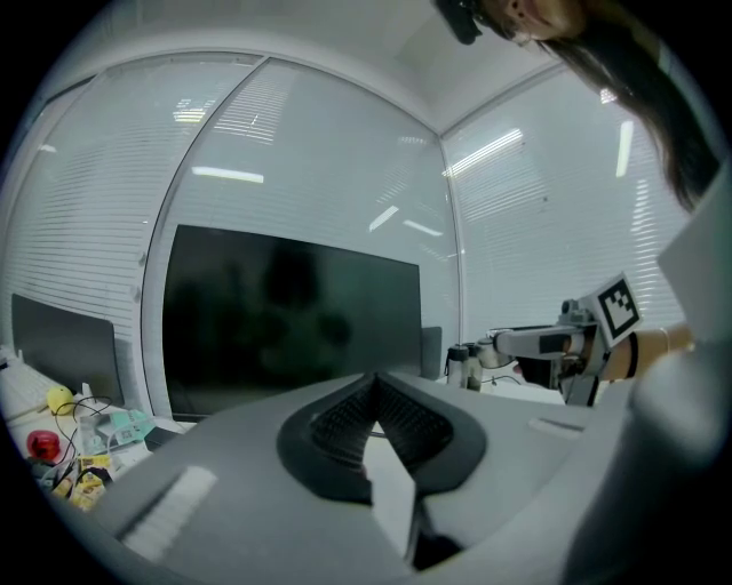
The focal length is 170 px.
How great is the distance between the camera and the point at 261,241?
0.973 feet

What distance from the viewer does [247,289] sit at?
0.276 metres

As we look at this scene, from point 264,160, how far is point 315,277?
46.2cm

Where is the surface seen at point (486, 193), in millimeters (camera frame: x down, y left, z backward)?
(-525, -646, -756)

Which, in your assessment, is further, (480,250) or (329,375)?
(480,250)

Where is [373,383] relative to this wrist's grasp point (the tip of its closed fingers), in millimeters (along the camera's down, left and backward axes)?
(4, 5, 12)

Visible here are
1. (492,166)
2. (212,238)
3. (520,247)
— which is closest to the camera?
(212,238)

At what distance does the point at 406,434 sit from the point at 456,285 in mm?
931

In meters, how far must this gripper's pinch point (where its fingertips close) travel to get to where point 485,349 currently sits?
0.159

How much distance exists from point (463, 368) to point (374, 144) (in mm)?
1006

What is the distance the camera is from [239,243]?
27.4 cm

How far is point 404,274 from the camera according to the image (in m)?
0.491

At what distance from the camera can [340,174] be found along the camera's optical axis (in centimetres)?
56.9

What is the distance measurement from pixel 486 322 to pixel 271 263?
36.10 inches

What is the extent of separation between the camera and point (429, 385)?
0.082 m

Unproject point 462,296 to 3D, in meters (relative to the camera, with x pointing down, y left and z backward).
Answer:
(0.038, -0.516, -0.869)

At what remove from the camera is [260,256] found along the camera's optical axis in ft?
0.963

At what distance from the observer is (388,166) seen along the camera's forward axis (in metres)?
0.699

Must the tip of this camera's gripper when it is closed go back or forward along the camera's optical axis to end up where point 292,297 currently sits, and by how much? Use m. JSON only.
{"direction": "forward", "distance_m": 0.210}

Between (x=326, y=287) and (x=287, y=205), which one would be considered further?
(x=287, y=205)

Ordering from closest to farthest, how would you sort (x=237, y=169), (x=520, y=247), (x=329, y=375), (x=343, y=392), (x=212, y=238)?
(x=343, y=392)
(x=212, y=238)
(x=329, y=375)
(x=237, y=169)
(x=520, y=247)

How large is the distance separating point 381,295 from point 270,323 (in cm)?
26.5

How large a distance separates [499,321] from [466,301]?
0.683ft

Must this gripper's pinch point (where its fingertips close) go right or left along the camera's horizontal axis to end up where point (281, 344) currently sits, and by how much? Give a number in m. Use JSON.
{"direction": "left", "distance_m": 0.171}

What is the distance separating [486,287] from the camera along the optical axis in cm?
76.4

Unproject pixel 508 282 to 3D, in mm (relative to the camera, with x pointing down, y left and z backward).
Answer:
(-32, -650, -668)

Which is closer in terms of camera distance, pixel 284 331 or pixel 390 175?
pixel 284 331
